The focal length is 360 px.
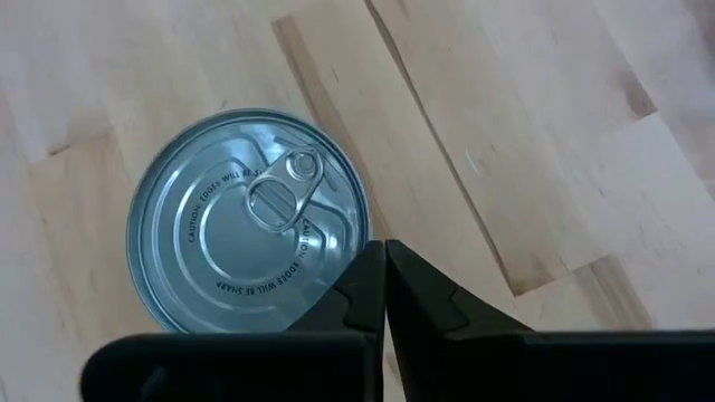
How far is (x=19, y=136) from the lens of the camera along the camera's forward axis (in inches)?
6.78

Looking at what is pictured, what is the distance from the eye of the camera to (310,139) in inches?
5.26

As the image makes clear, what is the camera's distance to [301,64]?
16.5 centimetres

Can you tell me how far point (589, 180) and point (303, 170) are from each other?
0.12 meters

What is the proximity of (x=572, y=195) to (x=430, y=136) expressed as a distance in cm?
6.2

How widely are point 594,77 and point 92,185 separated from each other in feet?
0.75

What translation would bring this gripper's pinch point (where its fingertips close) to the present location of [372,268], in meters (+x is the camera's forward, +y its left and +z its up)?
(-0.025, 0.006, 0.002)

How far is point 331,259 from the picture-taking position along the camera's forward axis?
131 millimetres

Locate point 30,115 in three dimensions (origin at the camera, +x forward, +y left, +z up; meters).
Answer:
(0.173, 0.156, 0.040)

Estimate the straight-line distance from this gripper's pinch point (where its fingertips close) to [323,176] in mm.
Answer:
41

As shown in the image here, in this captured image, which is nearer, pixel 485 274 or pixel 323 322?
pixel 323 322

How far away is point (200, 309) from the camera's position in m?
0.12

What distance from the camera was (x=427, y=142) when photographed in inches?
6.12

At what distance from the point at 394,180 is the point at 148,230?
0.10 metres

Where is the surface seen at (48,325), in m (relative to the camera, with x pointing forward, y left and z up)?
(0.160, 0.136, -0.057)

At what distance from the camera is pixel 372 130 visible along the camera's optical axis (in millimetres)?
158

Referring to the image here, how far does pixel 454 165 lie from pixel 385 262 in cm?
7.8

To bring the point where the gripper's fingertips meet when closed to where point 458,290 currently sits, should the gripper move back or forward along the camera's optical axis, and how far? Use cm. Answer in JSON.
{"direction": "back", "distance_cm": 3.6}

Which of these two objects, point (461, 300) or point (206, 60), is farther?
point (206, 60)

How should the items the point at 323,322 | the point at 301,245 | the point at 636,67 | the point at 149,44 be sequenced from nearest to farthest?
the point at 323,322, the point at 301,245, the point at 636,67, the point at 149,44

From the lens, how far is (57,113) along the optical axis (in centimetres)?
17.2

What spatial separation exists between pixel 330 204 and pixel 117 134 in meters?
0.11

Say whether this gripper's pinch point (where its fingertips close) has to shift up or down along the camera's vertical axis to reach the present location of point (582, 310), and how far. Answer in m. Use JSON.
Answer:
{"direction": "down", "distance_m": 0.026}

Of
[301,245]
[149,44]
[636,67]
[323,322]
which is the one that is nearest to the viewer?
[323,322]

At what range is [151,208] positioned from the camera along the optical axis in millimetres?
128

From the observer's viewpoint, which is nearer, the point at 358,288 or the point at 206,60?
the point at 358,288

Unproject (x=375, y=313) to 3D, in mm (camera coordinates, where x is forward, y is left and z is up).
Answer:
(65, -4, -21)
